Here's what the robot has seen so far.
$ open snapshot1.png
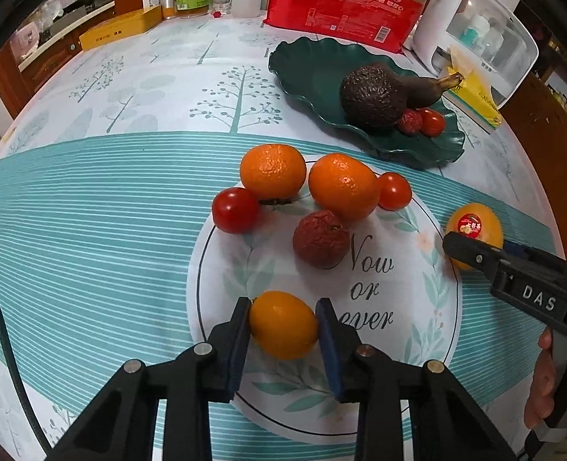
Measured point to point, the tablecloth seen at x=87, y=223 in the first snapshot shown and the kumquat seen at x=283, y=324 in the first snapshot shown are 0.155 m apart.
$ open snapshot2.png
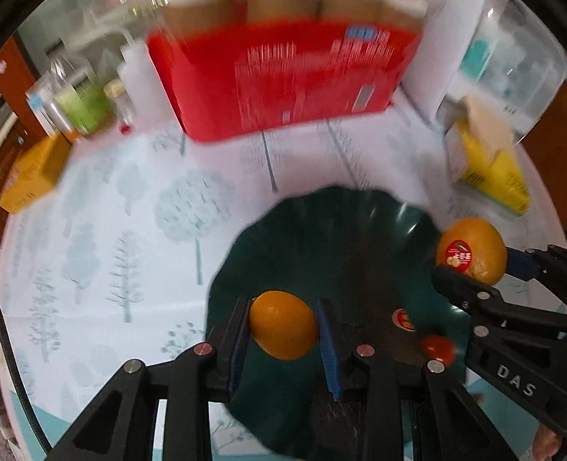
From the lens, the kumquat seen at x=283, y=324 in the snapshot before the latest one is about 0.099 m away.
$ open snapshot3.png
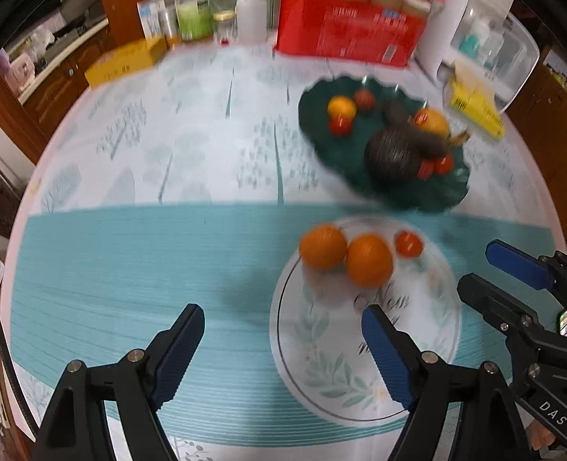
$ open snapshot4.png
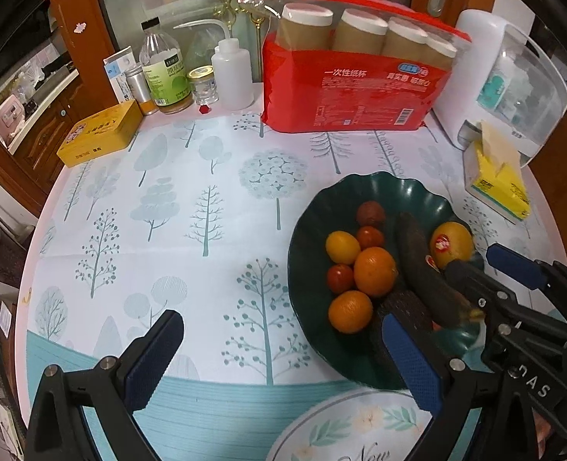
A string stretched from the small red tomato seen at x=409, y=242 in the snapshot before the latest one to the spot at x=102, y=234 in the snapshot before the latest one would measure 0.319 m.
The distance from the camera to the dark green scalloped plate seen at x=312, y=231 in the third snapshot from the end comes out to 0.206 m.
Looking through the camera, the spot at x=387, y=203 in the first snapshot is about 0.160 m away.
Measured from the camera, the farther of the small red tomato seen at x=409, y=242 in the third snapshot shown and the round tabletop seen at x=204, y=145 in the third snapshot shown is the round tabletop.
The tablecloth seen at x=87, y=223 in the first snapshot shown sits 0.131 m from the camera.
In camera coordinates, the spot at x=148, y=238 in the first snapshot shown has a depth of 0.135 m.
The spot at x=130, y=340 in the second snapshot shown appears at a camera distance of 0.172 m.
